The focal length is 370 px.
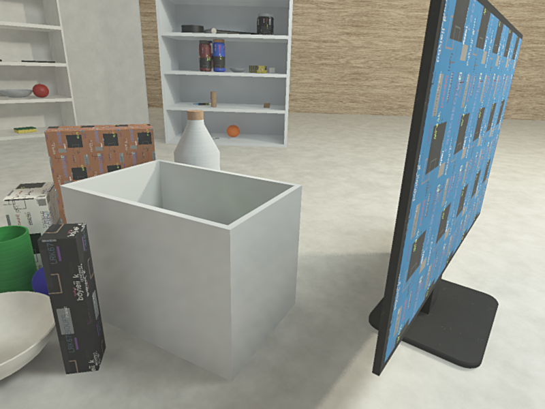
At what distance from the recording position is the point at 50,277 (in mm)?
439

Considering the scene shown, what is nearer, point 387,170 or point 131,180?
point 131,180

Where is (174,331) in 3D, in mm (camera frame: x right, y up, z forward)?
(-138, -178, 514)

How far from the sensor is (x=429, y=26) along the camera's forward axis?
269mm

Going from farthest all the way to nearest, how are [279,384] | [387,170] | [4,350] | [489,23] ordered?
[387,170], [4,350], [279,384], [489,23]

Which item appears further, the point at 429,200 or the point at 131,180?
the point at 131,180

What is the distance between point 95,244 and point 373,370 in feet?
1.365

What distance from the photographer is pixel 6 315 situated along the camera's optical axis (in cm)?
56.5

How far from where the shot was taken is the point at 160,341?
0.537 m

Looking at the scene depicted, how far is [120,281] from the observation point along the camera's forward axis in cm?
54.0

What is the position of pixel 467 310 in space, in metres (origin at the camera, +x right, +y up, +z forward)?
(0.335, -0.182, 0.632)

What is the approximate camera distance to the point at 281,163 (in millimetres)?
1616

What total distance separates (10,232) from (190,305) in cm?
40.9

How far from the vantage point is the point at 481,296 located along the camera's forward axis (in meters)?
0.674

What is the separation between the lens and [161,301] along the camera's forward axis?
1.665ft

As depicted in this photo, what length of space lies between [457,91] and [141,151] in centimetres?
54.7

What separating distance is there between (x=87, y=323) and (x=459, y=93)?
0.510 meters
